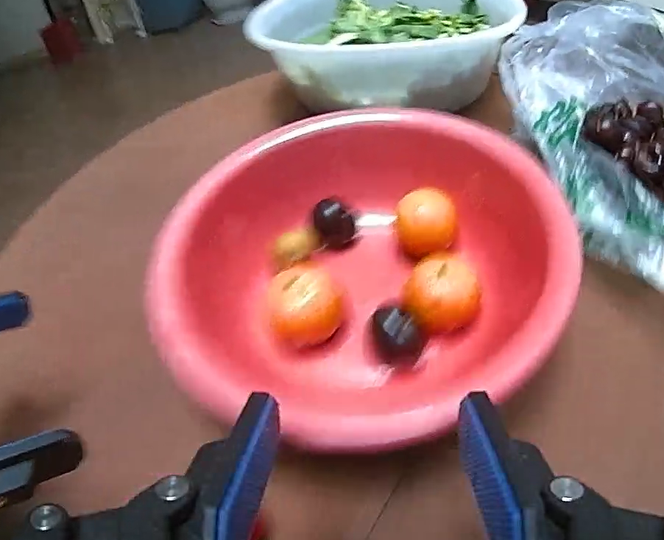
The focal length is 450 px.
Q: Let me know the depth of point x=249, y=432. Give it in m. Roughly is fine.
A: Around 0.10 m.
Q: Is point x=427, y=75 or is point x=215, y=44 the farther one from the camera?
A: Point x=215, y=44.
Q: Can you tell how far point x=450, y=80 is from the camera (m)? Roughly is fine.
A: Around 0.30 m.
